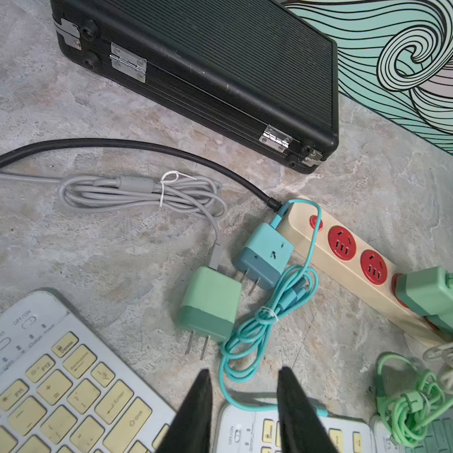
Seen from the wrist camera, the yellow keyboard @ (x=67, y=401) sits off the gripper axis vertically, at 76 mm down.
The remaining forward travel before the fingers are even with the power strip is 165 mm.
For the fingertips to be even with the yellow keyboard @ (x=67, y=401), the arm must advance 36 mm.
